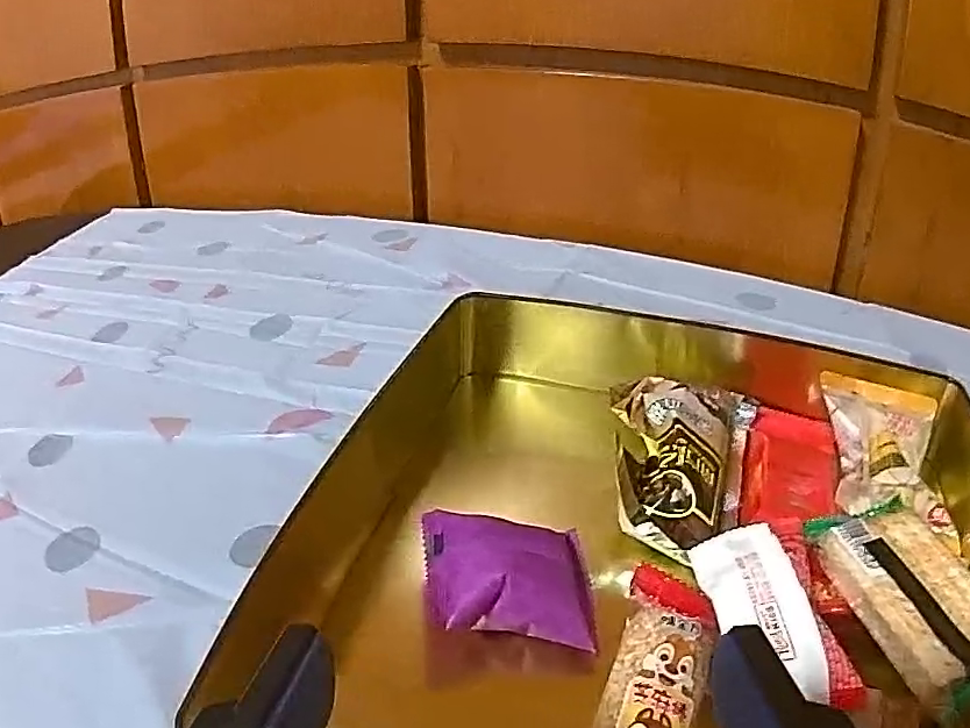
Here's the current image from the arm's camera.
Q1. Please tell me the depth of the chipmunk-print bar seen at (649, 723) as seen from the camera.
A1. About 7.9 in from the camera.

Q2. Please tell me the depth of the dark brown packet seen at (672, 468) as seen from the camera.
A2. About 11.5 in from the camera.

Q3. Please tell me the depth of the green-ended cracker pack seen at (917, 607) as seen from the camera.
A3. About 8.7 in from the camera.

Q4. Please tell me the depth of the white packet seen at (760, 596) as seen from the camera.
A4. About 9.0 in from the camera.

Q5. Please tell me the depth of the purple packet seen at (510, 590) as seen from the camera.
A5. About 9.3 in from the camera.

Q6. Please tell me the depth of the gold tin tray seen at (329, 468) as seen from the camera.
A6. About 10.0 in from the camera.

